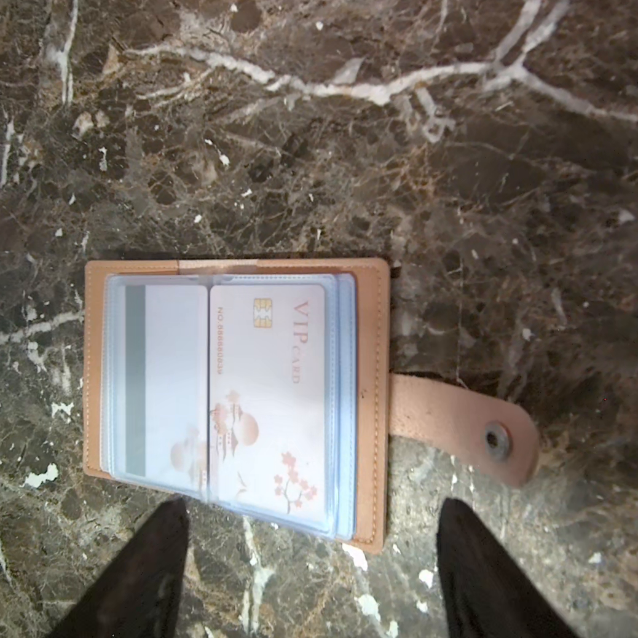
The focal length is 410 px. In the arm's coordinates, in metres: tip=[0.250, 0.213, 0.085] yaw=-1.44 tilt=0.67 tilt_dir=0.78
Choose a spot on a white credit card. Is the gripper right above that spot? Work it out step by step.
White credit card: pixel (270, 476)
Going straight down, the gripper lands at: (381, 439)
Error right in the image ≈ -0.046 m
Error up in the image ≈ -0.018 m
Image right, in the arm's axes = (cos(yaw), sin(yaw)) = (cos(-1.44), sin(-1.44)) = (0.130, -0.991)
Image up, in the arm's axes = (-sin(yaw), cos(yaw)) = (0.991, 0.130)
Move = error right × image right + error up × image up = -0.046 × (0.130, -0.991) + (-0.018) × (0.991, 0.130) = (-0.024, 0.043) m
Goal = tip + move = (0.250, 0.213) + (-0.024, 0.043) = (0.226, 0.256) m
Length of the move = √((-0.024)² + 0.043²) = 0.049 m
Lined up (within 0.02 m)? 0.049 ≥ 0.02, so no
